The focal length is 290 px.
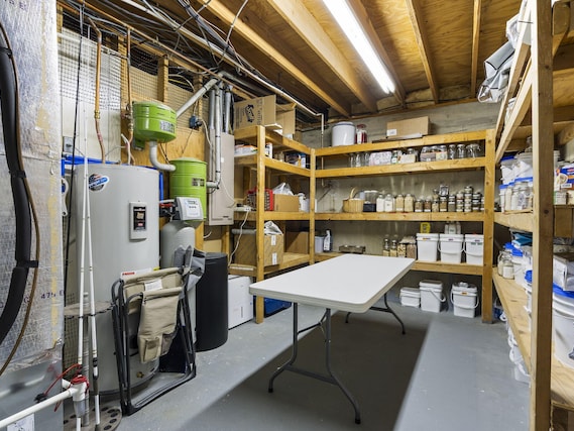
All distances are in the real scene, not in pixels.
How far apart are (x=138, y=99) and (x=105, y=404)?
2218 mm

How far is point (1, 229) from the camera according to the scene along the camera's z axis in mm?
1024

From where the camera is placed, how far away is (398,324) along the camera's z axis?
305 centimetres

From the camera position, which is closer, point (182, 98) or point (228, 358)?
point (228, 358)

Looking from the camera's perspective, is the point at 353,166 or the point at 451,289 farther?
the point at 353,166

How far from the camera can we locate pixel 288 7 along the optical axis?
84.1 inches

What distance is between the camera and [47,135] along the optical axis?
3.76 feet

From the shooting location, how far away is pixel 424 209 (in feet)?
11.8

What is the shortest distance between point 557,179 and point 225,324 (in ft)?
8.53

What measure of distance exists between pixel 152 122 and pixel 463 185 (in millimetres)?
3661

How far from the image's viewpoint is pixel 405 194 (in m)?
4.08

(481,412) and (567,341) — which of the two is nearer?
(567,341)

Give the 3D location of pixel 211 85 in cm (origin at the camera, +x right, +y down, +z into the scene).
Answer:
(-76, -132, 298)

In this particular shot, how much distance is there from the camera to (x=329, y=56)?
276 centimetres

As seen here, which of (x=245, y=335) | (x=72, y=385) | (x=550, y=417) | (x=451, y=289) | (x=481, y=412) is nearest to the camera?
(x=550, y=417)

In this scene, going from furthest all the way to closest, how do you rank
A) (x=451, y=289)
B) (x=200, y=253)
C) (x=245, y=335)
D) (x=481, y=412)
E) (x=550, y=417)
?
1. (x=451, y=289)
2. (x=245, y=335)
3. (x=200, y=253)
4. (x=481, y=412)
5. (x=550, y=417)

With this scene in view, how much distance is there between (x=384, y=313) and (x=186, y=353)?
7.66 ft

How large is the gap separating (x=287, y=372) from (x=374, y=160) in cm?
282

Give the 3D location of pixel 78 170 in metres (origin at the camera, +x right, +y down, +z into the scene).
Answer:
(-1.27, -0.28, 1.82)

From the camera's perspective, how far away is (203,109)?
131 inches

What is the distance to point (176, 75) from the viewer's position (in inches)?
116

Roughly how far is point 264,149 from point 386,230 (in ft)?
7.27

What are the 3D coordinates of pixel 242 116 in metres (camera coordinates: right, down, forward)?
(-0.51, -1.15, 3.41)
